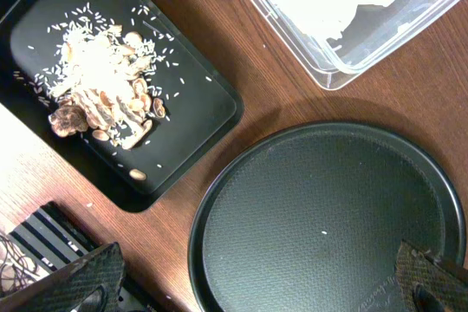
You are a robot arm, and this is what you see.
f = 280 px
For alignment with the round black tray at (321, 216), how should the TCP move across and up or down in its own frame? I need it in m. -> It's 0.079 meters to the right and 0.163 meters down.
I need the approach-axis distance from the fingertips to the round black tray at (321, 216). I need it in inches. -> Approximately 9.0 inches.
